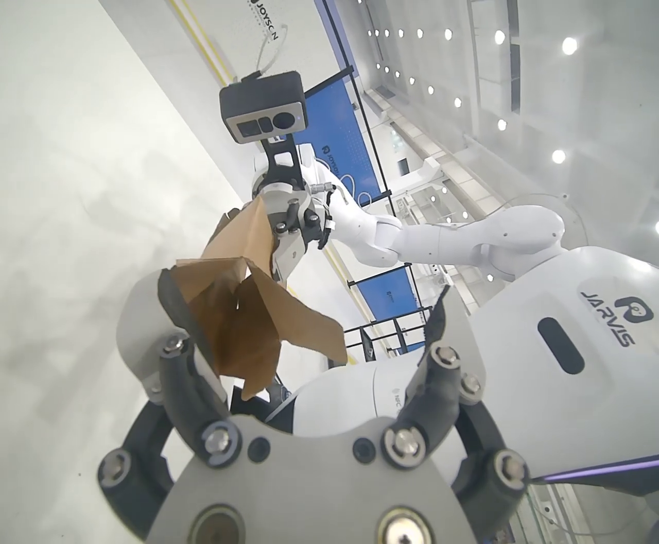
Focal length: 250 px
- Is point (419, 140) farther from the camera than point (436, 339), or is it the other way around?
= point (419, 140)
- Which one's further back, point (330, 429) or point (499, 96)?
= point (499, 96)
- how far is it point (448, 116) to point (499, 96)
Measure in m. Number only.
= 1.30
- Please tell me the depth of point (448, 116) as seen from the camera. Measure in m. Number only.
= 5.14
- I need the actual distance from point (419, 140) to point (426, 31), not the on-screen one. Measure in m. Number only.
= 1.99
- How far is point (466, 151) from where the picture was taken? Measure in m. Number only.
= 5.02
- Estimate, in the real 3D scene, the distance from point (436, 339) to point (466, 151). Measure in m. Number only.
= 6.40
